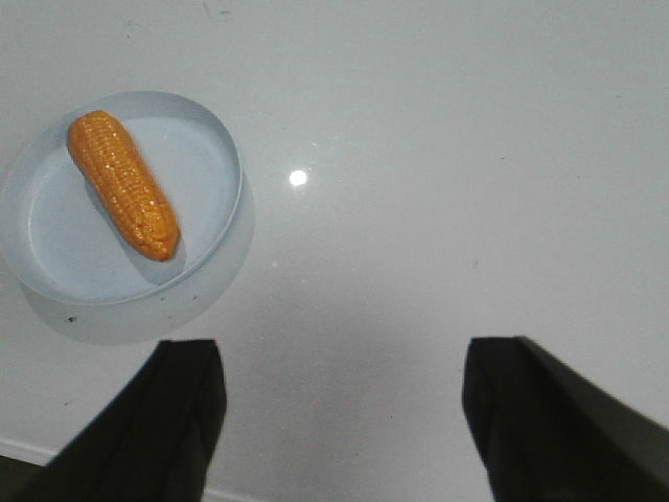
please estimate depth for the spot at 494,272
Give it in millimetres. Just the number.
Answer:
357
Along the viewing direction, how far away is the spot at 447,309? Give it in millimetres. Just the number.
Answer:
349
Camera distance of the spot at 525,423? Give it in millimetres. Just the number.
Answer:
84
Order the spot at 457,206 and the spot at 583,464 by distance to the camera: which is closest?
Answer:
spot at 583,464
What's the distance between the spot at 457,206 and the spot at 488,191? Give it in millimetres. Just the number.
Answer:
26
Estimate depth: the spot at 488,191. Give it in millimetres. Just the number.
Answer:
383
